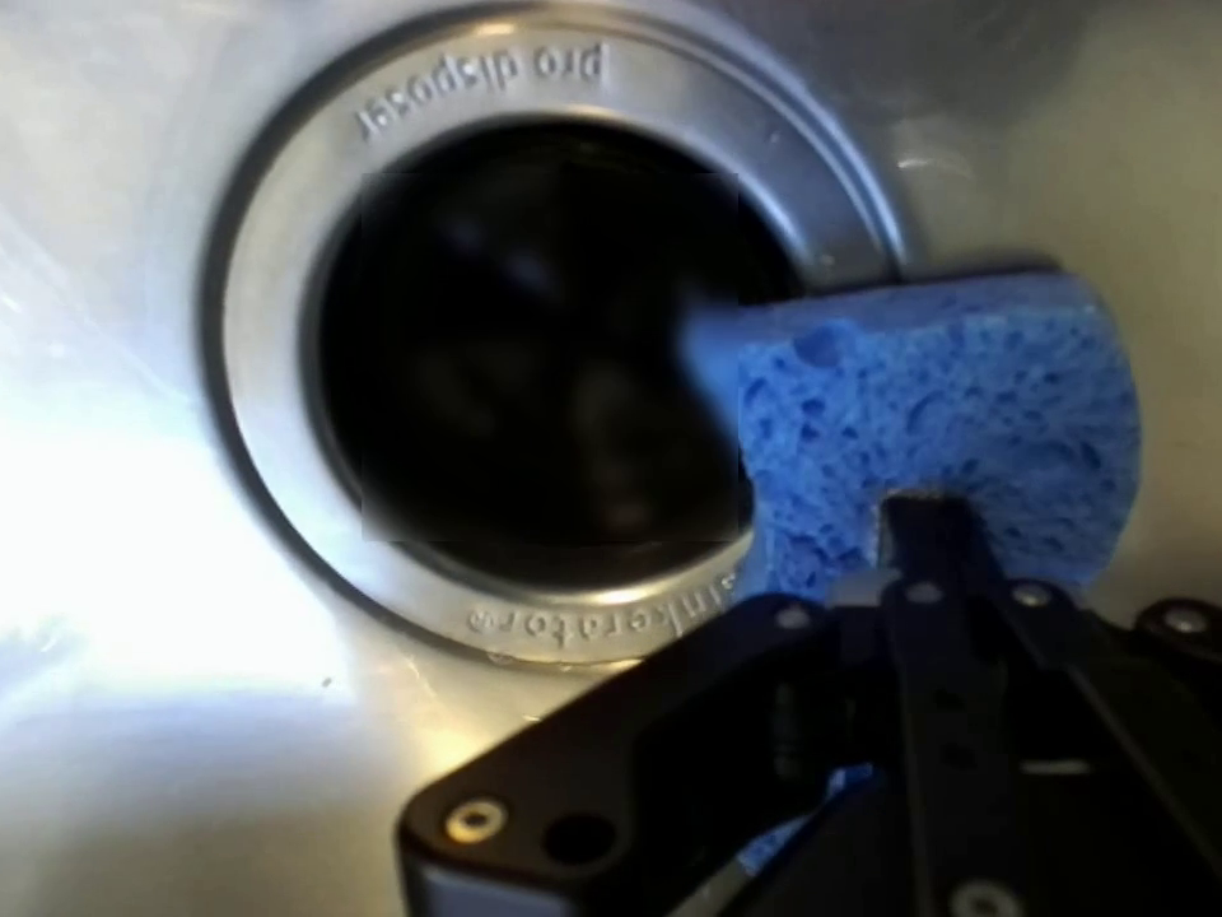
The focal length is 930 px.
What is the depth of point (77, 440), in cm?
15.5
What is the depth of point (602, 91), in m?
0.146
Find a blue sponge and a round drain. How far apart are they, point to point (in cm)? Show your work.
Blue sponge: at (947, 409), depth ≈ 15.3 cm
Round drain: at (269, 369), depth ≈ 15.7 cm
Difference in the image plane ≈ 11.3 cm
Depth difference = 15.7 - 15.3 = 0.4 cm
Distance = √(difference in the image plane² + depth difference²) = √(11.3² + 0.4²) = 11.3 cm
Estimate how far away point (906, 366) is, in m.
0.150
